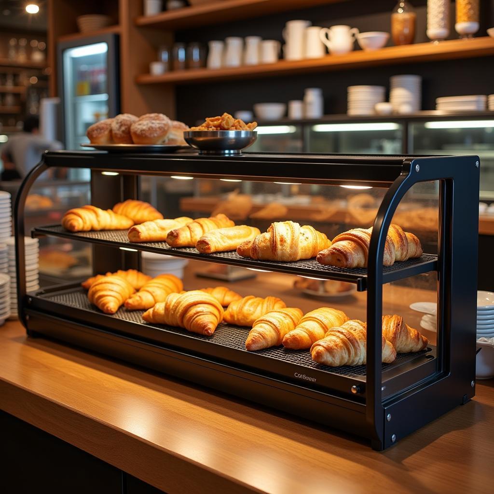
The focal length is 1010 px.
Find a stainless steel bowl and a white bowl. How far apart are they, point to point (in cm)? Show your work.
Stainless steel bowl: at (220, 141), depth ≈ 189.6 cm
White bowl: at (269, 110), depth ≈ 336.8 cm
Difference across the image ≈ 28.5 cm
Depth difference = 336.8 - 189.6 = 147.2 cm
Distance = sqrt(difference across the image^2 + depth difference^2) = sqrt(28.5^2 + 147.2^2) = 149.9 cm
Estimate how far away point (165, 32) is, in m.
3.909
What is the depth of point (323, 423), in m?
1.727
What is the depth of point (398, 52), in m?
2.976
